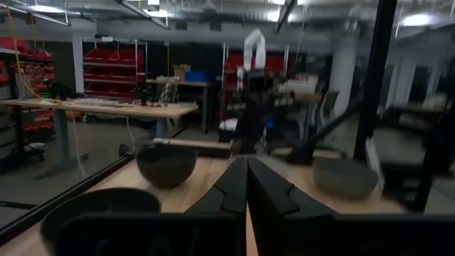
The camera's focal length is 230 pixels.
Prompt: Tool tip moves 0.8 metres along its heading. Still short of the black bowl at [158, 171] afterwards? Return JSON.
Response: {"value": false}

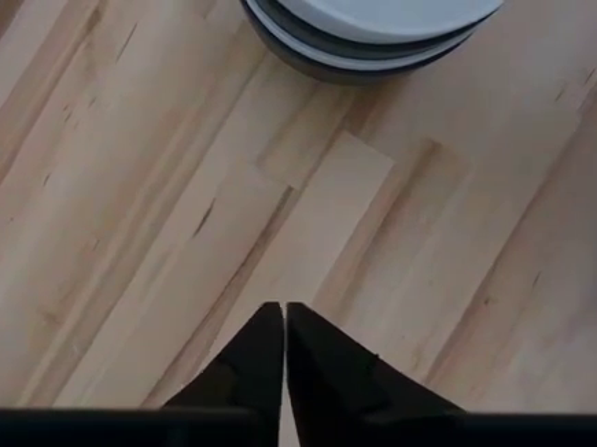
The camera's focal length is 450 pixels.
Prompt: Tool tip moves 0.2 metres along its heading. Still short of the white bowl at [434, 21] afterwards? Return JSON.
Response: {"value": false}

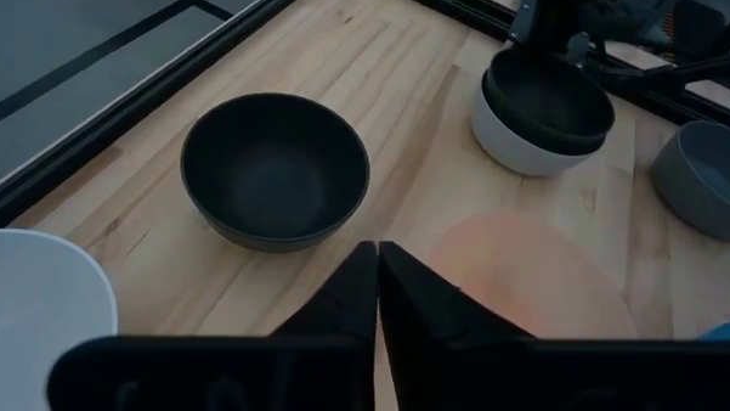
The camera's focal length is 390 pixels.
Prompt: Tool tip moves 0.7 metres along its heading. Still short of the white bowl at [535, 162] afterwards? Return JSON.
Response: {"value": false}

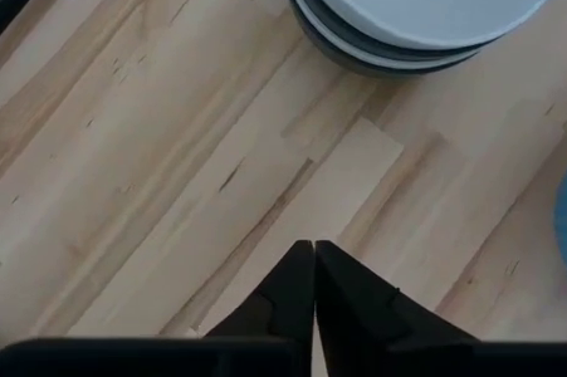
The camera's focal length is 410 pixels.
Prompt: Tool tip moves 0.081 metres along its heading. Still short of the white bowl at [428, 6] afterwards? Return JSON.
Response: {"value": true}

